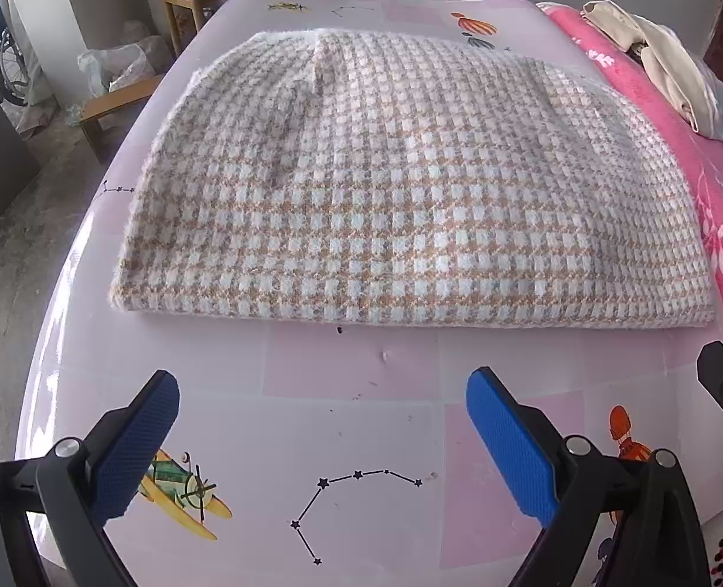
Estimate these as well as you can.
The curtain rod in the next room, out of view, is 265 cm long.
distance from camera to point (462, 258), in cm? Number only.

18.7

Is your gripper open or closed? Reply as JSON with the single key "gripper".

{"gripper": "open"}

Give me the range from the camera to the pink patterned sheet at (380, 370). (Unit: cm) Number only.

19.4

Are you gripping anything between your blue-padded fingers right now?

No, nothing is gripped.

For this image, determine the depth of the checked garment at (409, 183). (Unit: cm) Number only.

20.2

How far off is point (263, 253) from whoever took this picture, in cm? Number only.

19.1

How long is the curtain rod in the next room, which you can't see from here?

The curtain rod in the next room is 265 cm long.

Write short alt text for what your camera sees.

Gripper facing a folded houndstooth-style cloth

